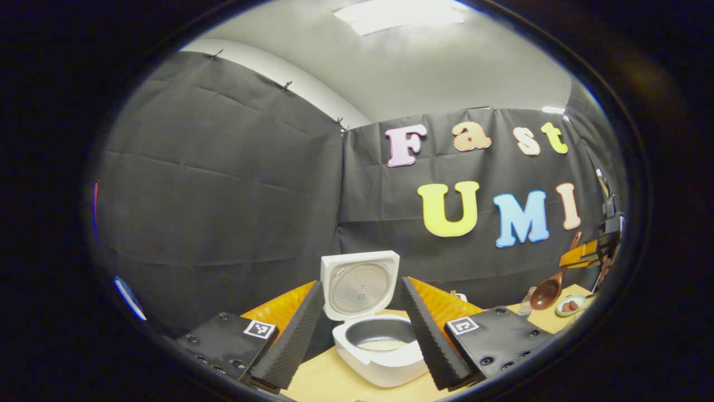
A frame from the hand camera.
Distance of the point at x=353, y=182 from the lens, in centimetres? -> 124.3 centimetres.
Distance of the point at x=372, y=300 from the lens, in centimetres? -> 51.9 centimetres.
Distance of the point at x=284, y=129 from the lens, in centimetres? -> 90.6 centimetres.
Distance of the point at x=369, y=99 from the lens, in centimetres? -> 258.6 centimetres.
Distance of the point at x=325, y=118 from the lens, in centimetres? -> 127.5 centimetres.
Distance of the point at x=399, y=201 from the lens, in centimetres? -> 103.6 centimetres.
